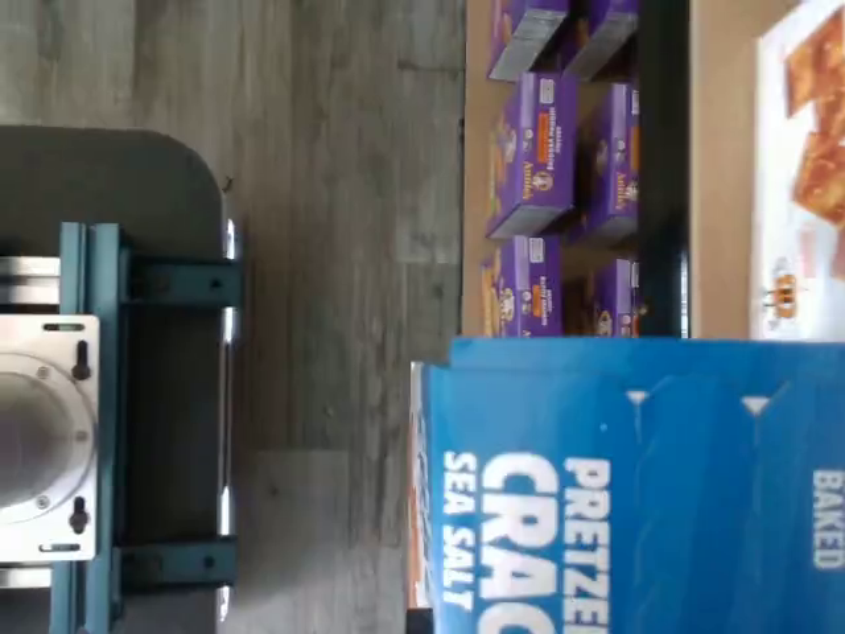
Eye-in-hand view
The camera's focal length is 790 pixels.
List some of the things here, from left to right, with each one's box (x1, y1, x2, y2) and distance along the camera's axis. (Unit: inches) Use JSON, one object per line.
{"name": "purple cracker box", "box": [487, 73, 578, 238], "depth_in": 32.2}
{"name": "purple cracker box", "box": [489, 0, 569, 82], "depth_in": 34.6}
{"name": "purple cracker box", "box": [492, 236, 562, 337], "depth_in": 31.8}
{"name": "purple cracker box", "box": [568, 85, 639, 246], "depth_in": 32.8}
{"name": "purple cracker box", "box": [594, 259, 632, 337], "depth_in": 32.4}

